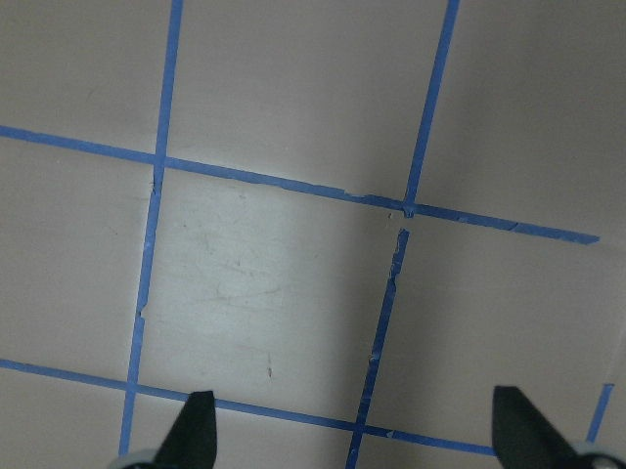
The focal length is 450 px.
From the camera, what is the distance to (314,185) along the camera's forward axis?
430 mm

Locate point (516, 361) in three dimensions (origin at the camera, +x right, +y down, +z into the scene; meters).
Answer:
(0.204, 0.126, 0.459)

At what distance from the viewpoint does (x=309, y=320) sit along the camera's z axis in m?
0.46

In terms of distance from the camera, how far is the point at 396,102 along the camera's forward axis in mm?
414

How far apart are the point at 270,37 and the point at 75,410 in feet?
1.40

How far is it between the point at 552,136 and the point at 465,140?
80mm

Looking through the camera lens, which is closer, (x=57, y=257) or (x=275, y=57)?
(x=275, y=57)

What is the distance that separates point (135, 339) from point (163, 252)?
9.7 cm

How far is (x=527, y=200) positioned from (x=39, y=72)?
18.47 inches

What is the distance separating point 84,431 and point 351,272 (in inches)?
13.11

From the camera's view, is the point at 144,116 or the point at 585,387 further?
the point at 585,387

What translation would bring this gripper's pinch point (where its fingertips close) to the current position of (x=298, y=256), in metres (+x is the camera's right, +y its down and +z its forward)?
(-0.029, -0.038, 0.283)

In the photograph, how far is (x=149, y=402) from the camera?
1.559 feet

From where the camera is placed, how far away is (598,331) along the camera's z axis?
0.45 m

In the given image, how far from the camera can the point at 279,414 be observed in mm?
475

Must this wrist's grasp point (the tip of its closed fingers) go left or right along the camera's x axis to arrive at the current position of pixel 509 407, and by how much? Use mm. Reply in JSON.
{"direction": "right", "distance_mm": 44}

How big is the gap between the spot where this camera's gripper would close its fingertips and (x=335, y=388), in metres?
0.32

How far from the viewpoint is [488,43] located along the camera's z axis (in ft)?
1.32

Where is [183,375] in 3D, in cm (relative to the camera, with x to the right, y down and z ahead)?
(-13.7, 14.4, 46.9)

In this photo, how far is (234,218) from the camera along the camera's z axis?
17.21 inches

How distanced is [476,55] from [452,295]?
8.86 inches

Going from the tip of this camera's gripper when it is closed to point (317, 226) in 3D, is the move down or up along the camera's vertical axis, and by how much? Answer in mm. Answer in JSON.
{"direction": "up", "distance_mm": 67}

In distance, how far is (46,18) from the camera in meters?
0.41

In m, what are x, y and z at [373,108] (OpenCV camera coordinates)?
(0.053, -0.117, 0.416)

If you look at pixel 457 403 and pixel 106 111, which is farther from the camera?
pixel 457 403
